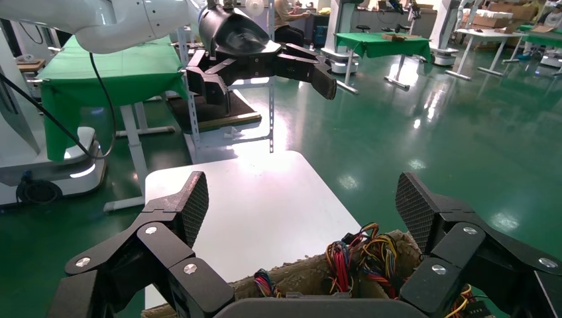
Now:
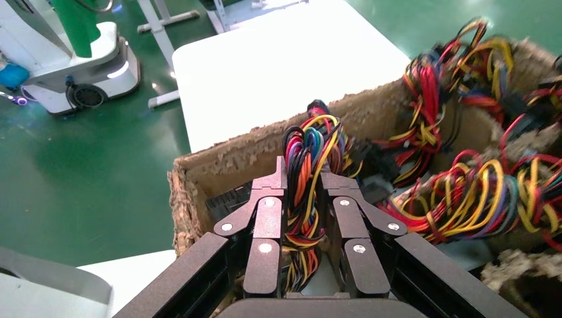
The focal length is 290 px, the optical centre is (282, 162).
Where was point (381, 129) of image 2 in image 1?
[311, 289]
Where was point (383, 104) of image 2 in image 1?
[311, 272]
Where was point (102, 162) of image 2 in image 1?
[31, 266]
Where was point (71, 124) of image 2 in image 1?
[8, 218]
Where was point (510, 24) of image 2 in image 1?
[430, 177]
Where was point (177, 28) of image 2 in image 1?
[151, 139]
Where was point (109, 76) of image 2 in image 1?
[71, 176]
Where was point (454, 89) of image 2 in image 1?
[361, 266]
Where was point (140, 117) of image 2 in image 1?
[91, 219]
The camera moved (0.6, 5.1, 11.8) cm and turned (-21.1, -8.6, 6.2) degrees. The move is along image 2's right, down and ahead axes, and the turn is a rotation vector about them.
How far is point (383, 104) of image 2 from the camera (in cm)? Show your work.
Match in image 1: (311, 272)
Lens distortion: small
Corrected for the turn = (311, 272) rotated by (21.1, 8.6, -6.2) degrees = (359, 156)
Shift in y = 156 − 104 = 52 px
Pixels from centre = 156 − 162 = -6 px
Depth = (focal length × move down − pixels from centre × move ahead) / shift = (290 × 5.1 − (-6) × 11.8) / 52 = (1479 − (-70.8)) / 52 = 1549.8 / 52 = 29.8 cm
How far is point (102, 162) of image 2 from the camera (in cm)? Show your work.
Match in image 1: (31, 266)
Lens distortion: small
Corrected for the turn = (31, 266) rotated by (21.1, 8.6, -6.2) degrees = (117, 170)
Shift in x = 117 − 102 = 15 px
Pixels from centre = 117 − 282 = -165 px
Depth = (focal length × move right − pixels from centre × move ahead) / shift = (290 × 0.6 − (-165) × 11.8) / 15 = (174 − (-1947)) / 15 = 2121 / 15 = 141.4 cm
